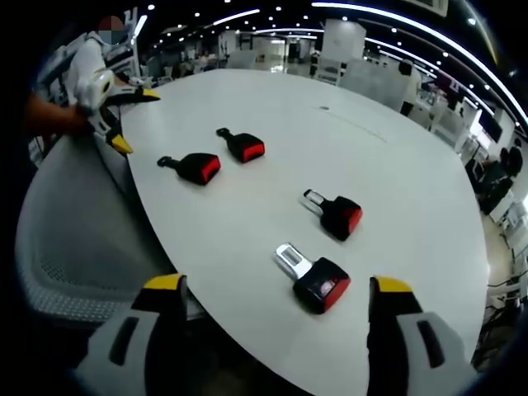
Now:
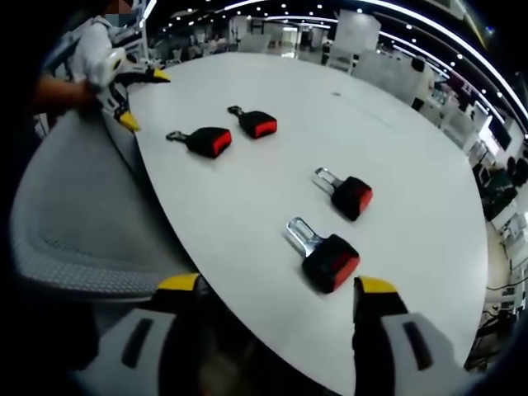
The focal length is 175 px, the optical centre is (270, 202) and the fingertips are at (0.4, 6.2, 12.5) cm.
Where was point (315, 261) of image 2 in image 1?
[305, 284]
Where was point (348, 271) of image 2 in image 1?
[339, 292]
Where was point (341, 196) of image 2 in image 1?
[330, 217]
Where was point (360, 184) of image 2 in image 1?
[349, 204]
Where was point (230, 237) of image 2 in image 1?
[223, 264]
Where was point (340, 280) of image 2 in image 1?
[331, 301]
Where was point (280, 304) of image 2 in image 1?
[274, 325]
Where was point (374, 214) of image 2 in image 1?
[364, 231]
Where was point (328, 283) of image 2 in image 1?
[320, 304]
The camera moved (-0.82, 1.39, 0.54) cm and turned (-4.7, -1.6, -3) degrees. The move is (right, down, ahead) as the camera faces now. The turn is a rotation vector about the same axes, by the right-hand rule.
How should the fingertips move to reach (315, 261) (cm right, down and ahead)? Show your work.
Same point in image 1: (305, 284)
Lens distortion: small
Without the rotation = (305, 284) rotated by (4.7, 1.6, 3) degrees = (305, 269)
Parallax in x = 305 - 315 = -10 px
Pixels from centre = 305 - 270 = 35 px
Depth = (focal length · move right - pixels from centre · move ahead) / parallax = (175 · (-0.82) - 35 · 0.54) / (-10) = (-143.5 - 18.9) / (-10) = -162.4 / (-10) = 16.2 cm
Right of the camera ≈ 4.5 cm
Down from the camera ≈ 6.0 cm
Offset = (right, down, depth) - fingertips = (4.5, 6.0, 16.2) - (0.4, 6.2, 12.5) = (4.1, -0.2, 3.7) cm
Would closing now pinch that exact spot? no
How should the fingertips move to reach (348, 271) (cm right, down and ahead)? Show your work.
Same point in image 1: (339, 292)
Lens distortion: too large to triangulate
Depth ≈ 15.0 cm
Right of the camera ≈ 7.7 cm
Down from the camera ≈ 6.9 cm
Offset = (right, down, depth) - fingertips = (7.7, 6.9, 15.0) - (0.4, 6.2, 12.5) = (7.3, 0.7, 2.5) cm
Would closing now pinch that exact spot? no
